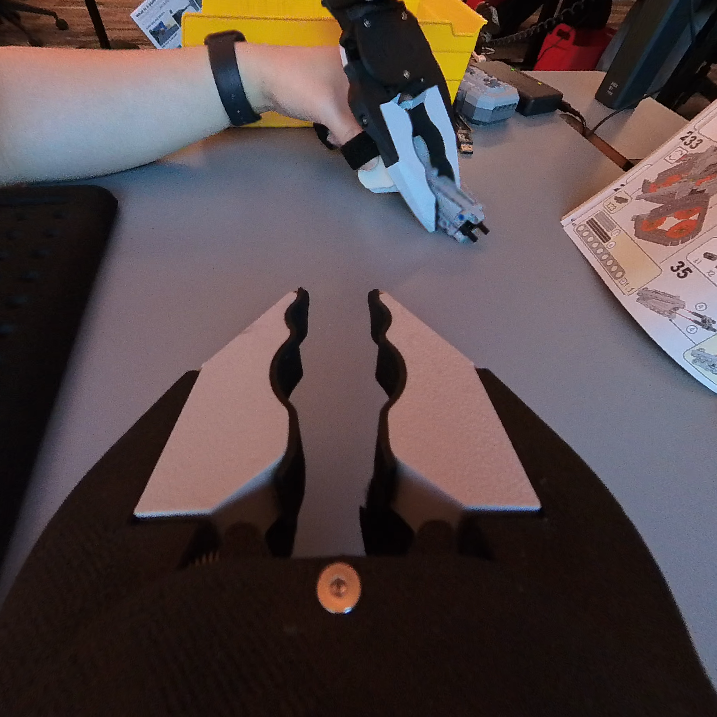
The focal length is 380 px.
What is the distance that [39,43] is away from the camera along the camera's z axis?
2.157 meters

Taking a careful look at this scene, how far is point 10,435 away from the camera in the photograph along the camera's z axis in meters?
0.176

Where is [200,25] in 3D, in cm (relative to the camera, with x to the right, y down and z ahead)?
(-13.9, -29.3, 30.0)

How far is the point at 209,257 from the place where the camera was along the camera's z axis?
0.272 m

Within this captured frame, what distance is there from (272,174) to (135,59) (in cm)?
13.2

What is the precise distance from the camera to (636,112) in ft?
1.598

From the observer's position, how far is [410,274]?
28.0 cm

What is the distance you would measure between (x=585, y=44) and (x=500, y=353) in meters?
3.223

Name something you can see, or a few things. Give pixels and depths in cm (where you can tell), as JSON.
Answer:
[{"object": "grey assembly", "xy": [460, 210], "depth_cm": 28.5}, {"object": "yellow bin", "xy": [285, 15]}, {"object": "table", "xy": [236, 225], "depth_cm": 29.5}, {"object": "monitor stand", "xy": [655, 20], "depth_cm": 41.6}]

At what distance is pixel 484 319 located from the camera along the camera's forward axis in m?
0.261

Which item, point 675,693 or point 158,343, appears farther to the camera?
point 158,343

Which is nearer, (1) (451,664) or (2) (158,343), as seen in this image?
(1) (451,664)

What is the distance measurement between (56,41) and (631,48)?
339.9 cm

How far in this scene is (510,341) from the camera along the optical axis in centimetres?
25.1

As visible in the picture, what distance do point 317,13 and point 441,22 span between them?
0.741ft

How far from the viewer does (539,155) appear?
0.399 meters

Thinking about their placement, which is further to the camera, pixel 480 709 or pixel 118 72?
pixel 118 72

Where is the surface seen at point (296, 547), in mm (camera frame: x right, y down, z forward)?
(-28, 82, 176)
